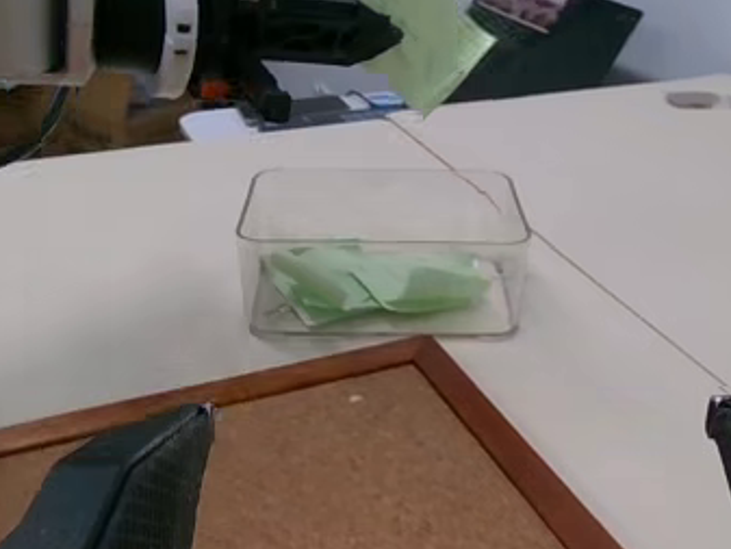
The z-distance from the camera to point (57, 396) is 380 millimetres.
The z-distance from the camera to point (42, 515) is 71 millimetres.
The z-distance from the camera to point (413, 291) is 442 millimetres.
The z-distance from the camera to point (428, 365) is 393 millimetres.
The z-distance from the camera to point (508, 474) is 327 millimetres.
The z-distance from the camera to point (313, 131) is 697 millimetres.
